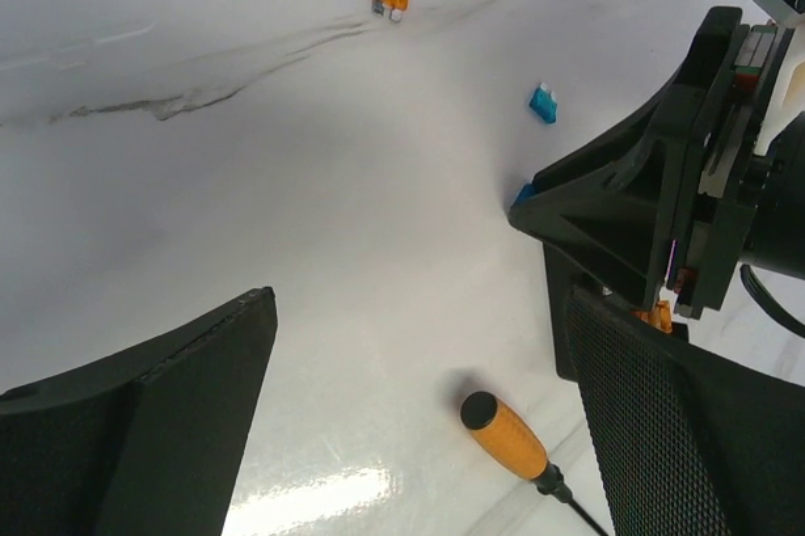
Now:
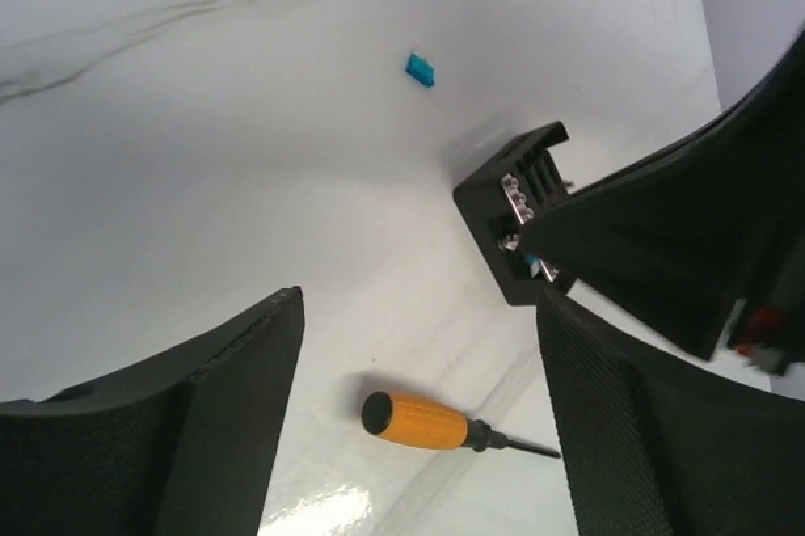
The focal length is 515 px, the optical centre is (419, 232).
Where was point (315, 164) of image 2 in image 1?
[432, 195]
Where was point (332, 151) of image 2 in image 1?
[450, 183]
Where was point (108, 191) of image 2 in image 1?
[246, 209]
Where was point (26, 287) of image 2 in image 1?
[167, 295]
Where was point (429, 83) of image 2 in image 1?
[550, 119]
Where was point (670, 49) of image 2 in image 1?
hidden
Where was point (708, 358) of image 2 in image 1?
moved
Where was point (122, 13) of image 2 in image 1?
[280, 33]
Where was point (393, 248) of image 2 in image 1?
[493, 286]
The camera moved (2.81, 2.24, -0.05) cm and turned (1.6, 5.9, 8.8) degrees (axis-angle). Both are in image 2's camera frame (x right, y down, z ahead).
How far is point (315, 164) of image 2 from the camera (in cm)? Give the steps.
In image 1: (432, 195)
Lens distortion: small
Corrected for the turn = (432, 195) rotated by (-1.6, -5.9, -8.8) degrees = (374, 212)
Parallax in x = 374 - 315 = 59 px
Pixels from centre = 374 - 419 = -45 px
Depth = (focal length · move right - pixels from centre · move ahead) / parallax = (515 · 2.81 - (-45) · (-0.05)) / 59 = (1447.15 - 2.25) / 59 = 1444.9 / 59 = 24.5 cm
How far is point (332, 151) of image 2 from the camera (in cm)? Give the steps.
In image 1: (450, 183)
Lens distortion: small
Corrected for the turn = (450, 183) rotated by (-1.6, -5.9, -8.8) degrees = (390, 197)
Parallax in x = 390 - 332 = 58 px
Pixels from centre = 390 - 419 = -29 px
Depth = (focal length · move right - pixels from centre · move ahead) / parallax = (515 · 2.81 - (-29) · (-0.05)) / 58 = (1447.15 - 1.45) / 58 = 1445.7 / 58 = 24.9 cm
